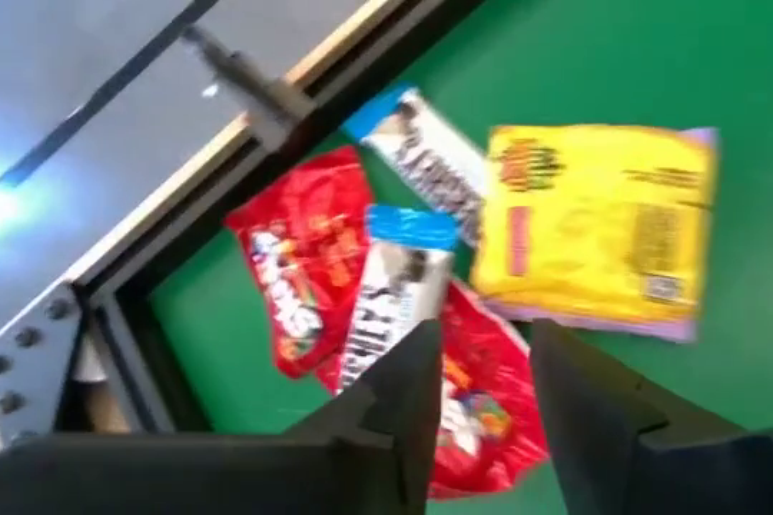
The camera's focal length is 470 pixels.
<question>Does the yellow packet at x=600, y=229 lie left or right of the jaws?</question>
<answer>Right.</answer>
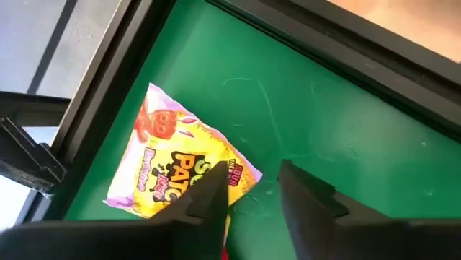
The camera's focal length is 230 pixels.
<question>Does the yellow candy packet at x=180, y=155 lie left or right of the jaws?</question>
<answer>Left.</answer>
